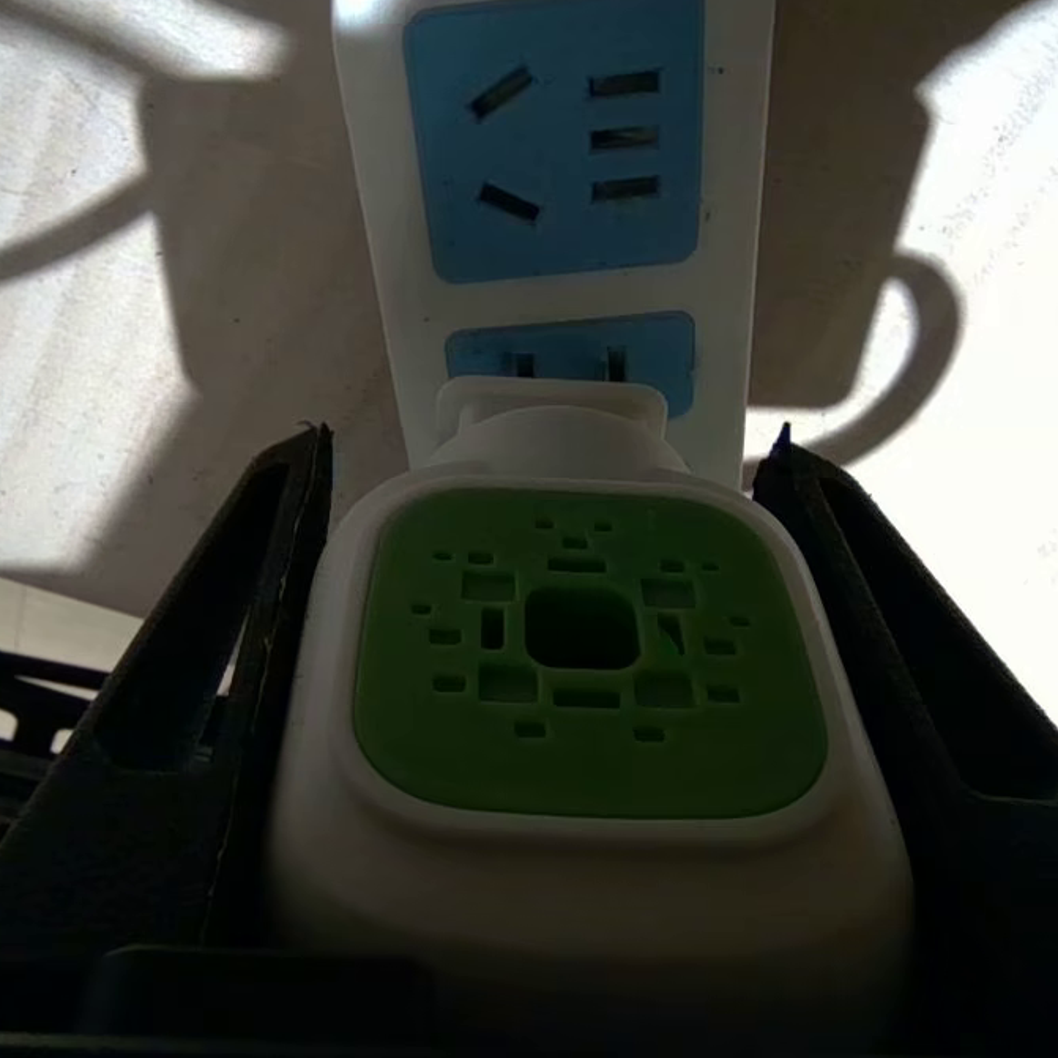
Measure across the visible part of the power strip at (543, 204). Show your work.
True size ≈ 5.0 cm
Edges: (363, 204), (759, 204)
Apparent size = 759 - 363 = 396 px
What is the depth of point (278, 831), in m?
0.08
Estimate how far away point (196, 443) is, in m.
0.19
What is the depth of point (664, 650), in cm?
8.7
